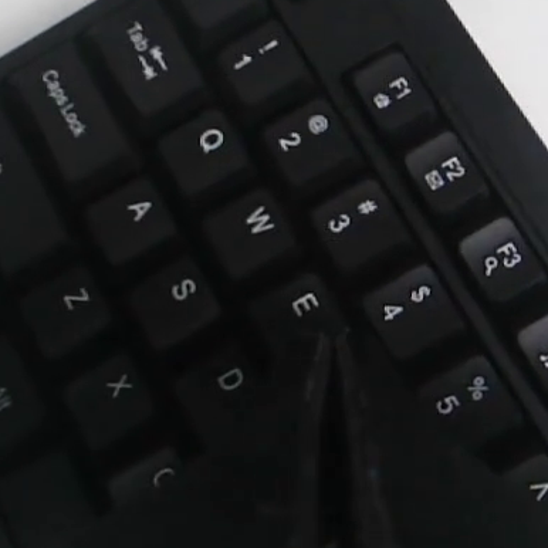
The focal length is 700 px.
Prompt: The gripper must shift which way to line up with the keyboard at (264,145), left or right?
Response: That's left.

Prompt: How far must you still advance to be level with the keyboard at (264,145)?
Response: About 3.2 centimeters along the axis.

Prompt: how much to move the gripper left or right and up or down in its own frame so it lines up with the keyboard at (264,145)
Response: It's 1.2 centimeters to the left and 4.0 centimeters up.

